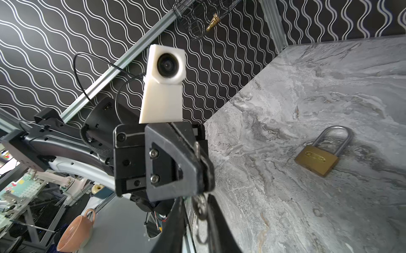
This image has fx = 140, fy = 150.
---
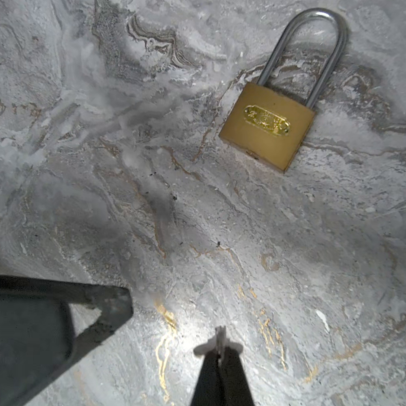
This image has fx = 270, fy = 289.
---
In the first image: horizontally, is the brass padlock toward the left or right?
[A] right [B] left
[A] right
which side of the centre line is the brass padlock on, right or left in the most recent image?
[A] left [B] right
[B] right
